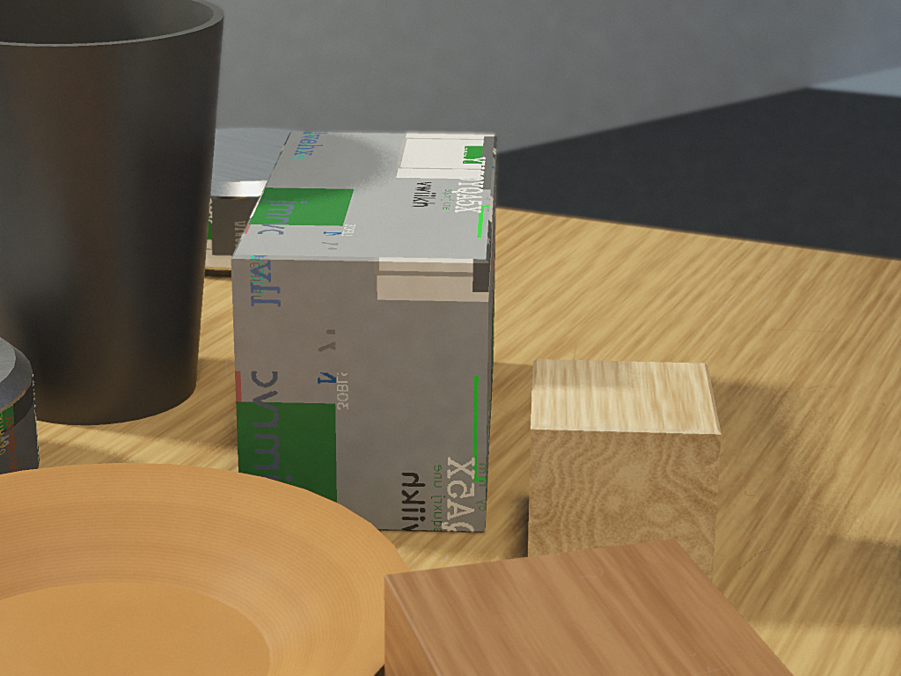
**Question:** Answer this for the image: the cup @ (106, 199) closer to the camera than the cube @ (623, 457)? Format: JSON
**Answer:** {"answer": false}

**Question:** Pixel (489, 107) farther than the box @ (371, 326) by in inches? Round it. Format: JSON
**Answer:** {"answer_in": 154}

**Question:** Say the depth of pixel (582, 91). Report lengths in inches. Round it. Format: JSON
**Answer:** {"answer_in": 179}

